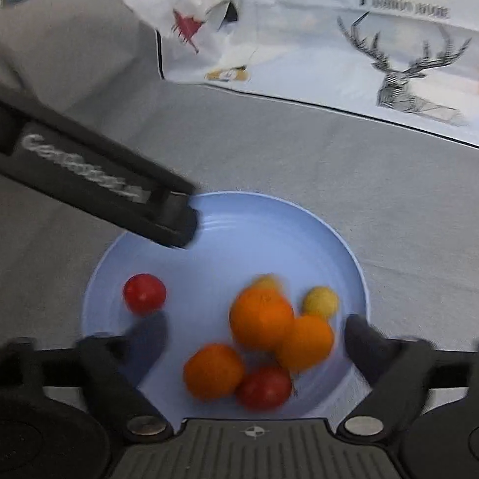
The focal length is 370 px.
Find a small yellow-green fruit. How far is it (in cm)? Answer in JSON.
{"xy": [321, 302], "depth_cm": 23.5}
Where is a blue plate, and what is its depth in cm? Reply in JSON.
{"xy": [249, 236], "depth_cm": 28.9}
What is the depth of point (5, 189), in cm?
28.8
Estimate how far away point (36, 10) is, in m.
0.287
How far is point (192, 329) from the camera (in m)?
0.243
